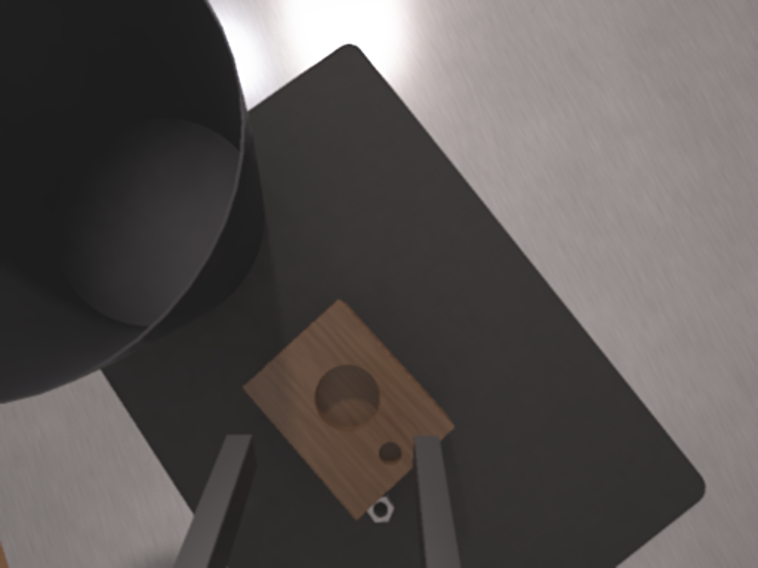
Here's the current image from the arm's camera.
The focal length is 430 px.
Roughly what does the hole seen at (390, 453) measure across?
1.4 centimeters
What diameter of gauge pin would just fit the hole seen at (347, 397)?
4.1 centimeters
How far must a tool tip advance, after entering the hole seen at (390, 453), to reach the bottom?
1.1 centimeters
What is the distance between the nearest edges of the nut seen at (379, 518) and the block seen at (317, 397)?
0.6 centimeters
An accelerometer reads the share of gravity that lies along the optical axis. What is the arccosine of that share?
6 degrees
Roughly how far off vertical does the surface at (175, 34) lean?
13 degrees
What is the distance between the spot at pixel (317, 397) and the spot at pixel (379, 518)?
9.9 centimeters
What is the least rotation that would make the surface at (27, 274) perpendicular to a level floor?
14 degrees
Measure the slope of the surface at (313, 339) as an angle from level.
0 degrees
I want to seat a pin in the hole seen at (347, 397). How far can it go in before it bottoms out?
1.4 centimeters
